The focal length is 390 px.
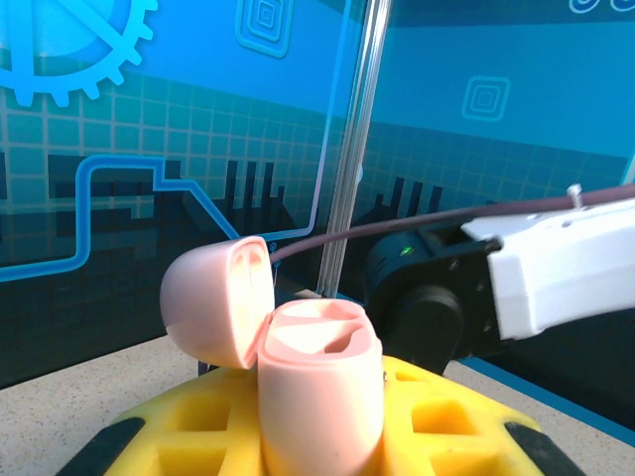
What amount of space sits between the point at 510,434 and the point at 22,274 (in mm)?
559

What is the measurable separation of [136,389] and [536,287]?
0.510m

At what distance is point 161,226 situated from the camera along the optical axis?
59.0 cm

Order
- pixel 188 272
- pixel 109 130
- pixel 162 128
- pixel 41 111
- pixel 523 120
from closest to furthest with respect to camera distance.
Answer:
pixel 188 272 < pixel 41 111 < pixel 109 130 < pixel 162 128 < pixel 523 120

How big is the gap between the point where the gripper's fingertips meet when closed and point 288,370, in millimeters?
39

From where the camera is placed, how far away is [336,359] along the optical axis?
5.8 centimetres

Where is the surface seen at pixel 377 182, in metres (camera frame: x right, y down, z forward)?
(0.134, -0.121, 0.861)

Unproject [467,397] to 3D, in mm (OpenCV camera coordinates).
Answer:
(28, 30, 72)

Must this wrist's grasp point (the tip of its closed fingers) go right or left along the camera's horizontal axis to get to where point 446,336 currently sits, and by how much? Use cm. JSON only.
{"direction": "right", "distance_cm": 6.0}

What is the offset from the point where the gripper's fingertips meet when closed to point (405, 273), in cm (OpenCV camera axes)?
(4.2, -1.6, 9.9)

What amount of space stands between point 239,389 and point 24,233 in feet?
1.661

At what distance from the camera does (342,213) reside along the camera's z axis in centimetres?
90.4

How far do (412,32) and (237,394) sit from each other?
85.3 cm

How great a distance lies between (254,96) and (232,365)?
64.6 cm

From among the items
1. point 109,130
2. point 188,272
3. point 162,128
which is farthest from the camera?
point 162,128

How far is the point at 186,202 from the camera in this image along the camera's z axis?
24.08 inches

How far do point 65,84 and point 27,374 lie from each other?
370 millimetres

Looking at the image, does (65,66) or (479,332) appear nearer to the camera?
(479,332)

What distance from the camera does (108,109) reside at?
19.20 inches

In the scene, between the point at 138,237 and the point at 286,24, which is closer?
the point at 138,237

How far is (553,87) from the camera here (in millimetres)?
632

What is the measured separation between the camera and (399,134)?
0.815 m

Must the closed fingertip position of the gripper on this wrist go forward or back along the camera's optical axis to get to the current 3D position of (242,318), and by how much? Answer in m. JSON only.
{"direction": "back", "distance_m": 0.022}

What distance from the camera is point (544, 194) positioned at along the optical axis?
658 mm

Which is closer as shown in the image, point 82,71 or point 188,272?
point 188,272

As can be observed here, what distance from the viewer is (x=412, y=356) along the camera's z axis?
0.186 metres

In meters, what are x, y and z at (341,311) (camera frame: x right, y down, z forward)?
(0.005, 0.015, 0.077)
